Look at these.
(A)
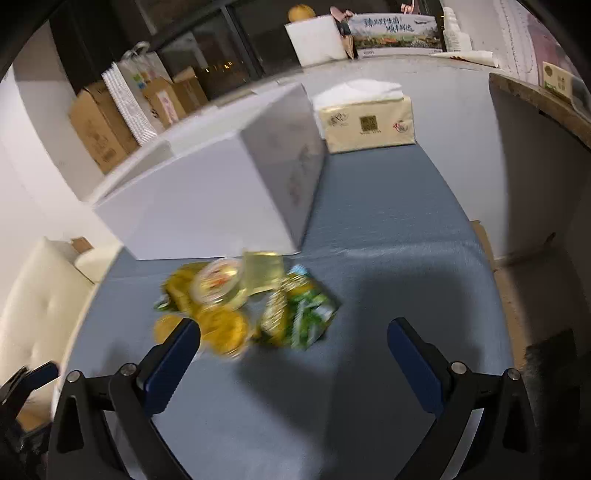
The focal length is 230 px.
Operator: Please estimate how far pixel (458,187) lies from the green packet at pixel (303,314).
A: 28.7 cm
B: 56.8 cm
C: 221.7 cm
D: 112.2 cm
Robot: B
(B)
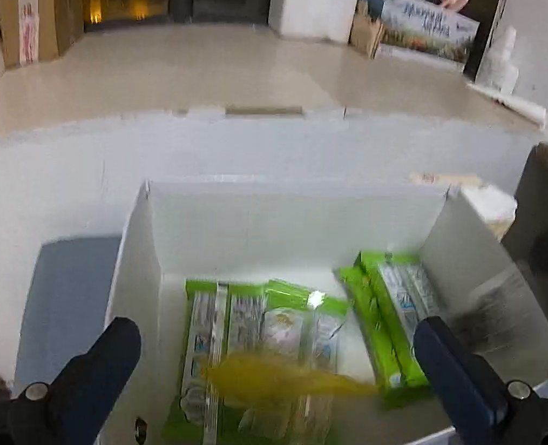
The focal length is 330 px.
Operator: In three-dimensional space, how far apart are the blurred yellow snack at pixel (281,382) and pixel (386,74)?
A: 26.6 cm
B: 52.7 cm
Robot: B
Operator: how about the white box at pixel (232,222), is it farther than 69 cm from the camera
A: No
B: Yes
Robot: A
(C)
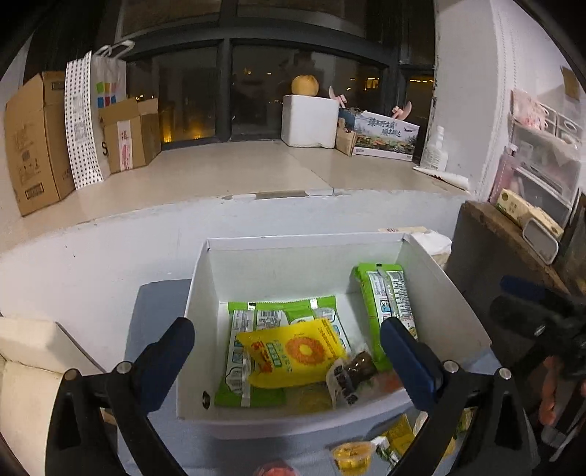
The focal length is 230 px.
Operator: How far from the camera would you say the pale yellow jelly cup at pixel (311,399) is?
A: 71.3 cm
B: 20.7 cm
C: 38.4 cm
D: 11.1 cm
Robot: B
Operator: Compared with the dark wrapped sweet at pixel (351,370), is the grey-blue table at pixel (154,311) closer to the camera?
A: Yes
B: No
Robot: B
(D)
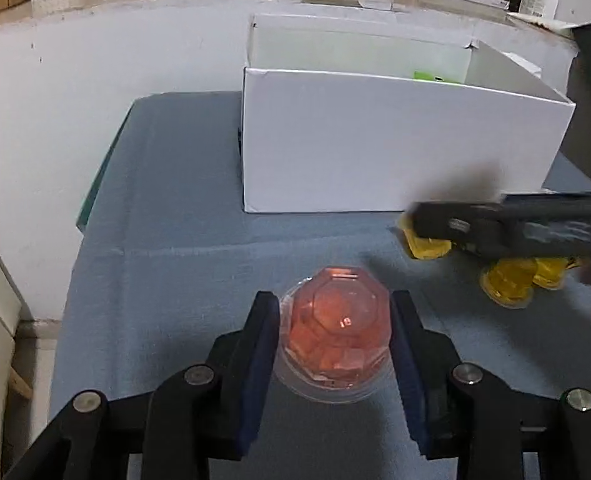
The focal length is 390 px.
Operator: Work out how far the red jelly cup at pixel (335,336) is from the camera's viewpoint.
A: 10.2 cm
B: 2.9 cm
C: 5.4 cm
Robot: A
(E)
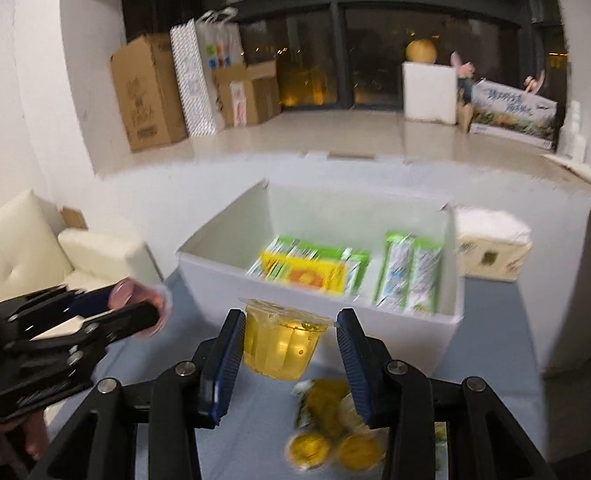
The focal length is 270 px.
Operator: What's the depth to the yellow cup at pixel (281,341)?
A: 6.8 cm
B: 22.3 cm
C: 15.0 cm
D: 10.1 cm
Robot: D
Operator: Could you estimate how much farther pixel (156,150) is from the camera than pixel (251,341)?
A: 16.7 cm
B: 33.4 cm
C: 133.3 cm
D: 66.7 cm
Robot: D
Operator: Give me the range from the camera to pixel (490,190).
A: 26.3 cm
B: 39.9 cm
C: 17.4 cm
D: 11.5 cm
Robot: B
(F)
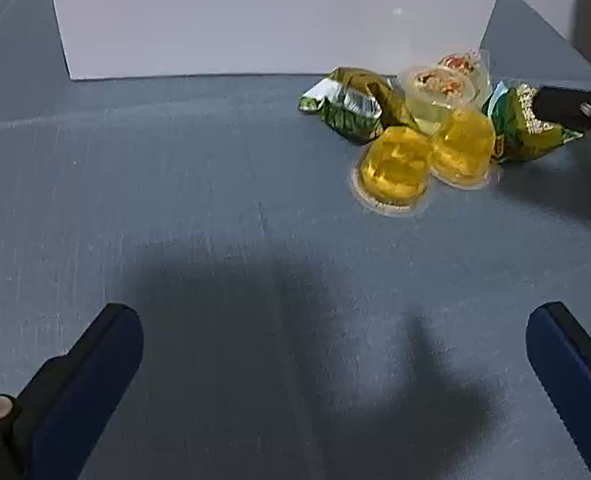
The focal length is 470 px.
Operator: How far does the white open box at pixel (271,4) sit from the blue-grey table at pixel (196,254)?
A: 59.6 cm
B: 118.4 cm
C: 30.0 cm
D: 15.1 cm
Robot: D
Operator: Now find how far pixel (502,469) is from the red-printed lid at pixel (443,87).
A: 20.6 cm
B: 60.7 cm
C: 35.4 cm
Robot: A
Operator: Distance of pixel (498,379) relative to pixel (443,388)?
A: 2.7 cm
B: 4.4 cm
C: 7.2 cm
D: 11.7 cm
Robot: A
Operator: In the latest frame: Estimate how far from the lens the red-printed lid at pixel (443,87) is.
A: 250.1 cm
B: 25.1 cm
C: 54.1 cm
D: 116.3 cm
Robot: B
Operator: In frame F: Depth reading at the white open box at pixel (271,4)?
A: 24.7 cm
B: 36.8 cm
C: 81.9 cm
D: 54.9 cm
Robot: A
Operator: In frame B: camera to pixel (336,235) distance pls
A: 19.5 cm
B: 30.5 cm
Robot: B
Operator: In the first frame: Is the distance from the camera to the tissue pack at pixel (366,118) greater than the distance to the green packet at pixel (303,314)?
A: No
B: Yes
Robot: B
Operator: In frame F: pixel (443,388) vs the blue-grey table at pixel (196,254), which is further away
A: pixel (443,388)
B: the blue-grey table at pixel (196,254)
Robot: B
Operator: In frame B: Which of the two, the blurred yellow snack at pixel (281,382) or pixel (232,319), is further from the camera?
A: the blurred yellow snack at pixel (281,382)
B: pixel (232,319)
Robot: B
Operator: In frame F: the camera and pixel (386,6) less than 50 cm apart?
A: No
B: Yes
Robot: B
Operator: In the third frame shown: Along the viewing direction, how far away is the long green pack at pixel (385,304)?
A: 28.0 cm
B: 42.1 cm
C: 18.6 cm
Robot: A
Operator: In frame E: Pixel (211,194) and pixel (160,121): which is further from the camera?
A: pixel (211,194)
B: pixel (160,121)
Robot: B
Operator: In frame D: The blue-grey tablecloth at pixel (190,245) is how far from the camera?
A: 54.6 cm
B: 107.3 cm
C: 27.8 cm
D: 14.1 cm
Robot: C
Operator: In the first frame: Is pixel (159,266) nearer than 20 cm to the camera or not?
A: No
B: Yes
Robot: A
